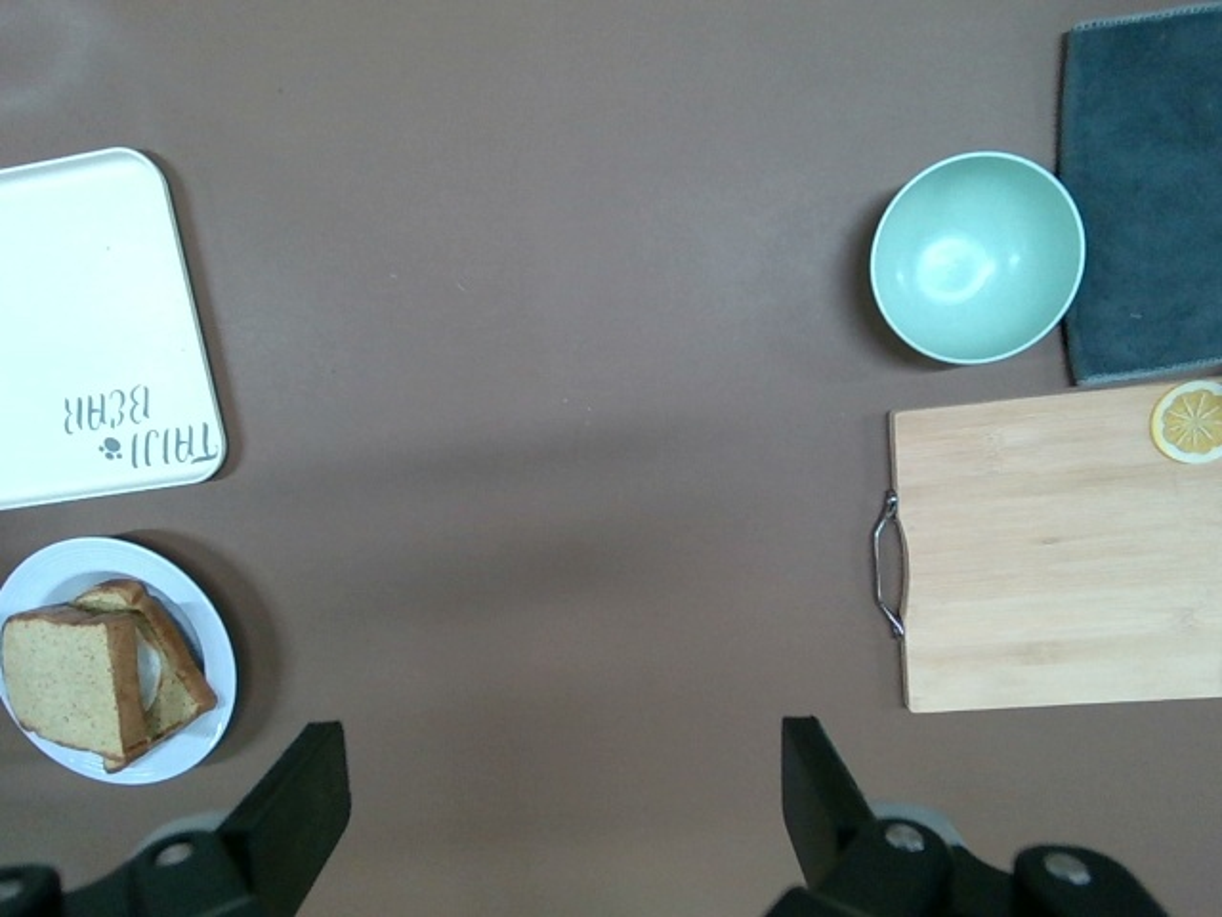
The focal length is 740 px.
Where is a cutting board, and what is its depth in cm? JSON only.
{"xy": [1062, 553], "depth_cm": 53.8}
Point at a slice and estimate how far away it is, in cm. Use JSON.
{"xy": [69, 660], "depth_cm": 57.7}
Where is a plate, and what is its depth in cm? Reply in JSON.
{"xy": [73, 564], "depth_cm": 60.7}
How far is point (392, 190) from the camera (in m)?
0.56
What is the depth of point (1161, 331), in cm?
51.4
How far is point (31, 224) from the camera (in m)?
0.59
